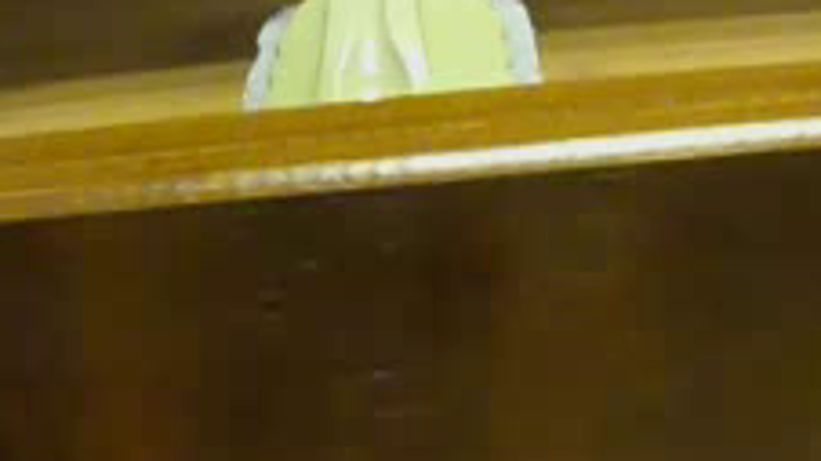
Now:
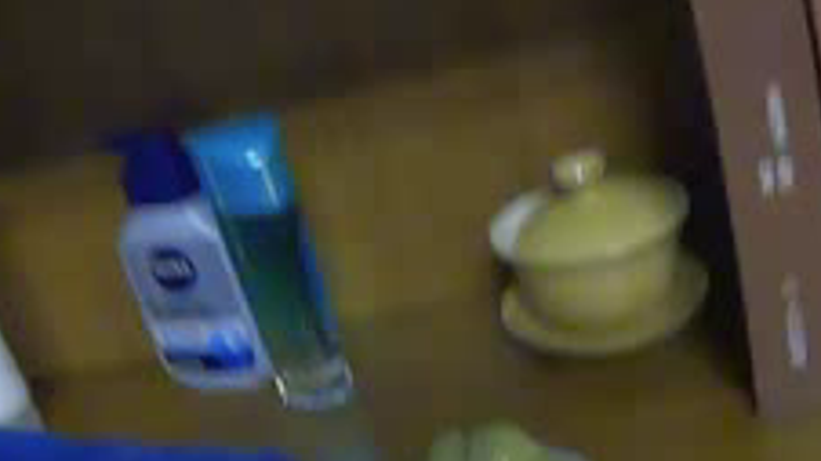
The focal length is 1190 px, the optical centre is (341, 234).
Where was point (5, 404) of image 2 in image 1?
out of view
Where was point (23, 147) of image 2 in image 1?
out of view
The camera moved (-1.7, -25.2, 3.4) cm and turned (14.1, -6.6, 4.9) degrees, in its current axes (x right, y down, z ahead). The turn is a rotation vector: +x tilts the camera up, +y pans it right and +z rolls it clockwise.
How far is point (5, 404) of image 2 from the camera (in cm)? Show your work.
Same point in image 1: out of view, so can't triangulate
Depth: about 53.2 cm
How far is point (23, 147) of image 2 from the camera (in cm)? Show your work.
Same point in image 1: out of view, so can't triangulate
Depth: about 56.4 cm
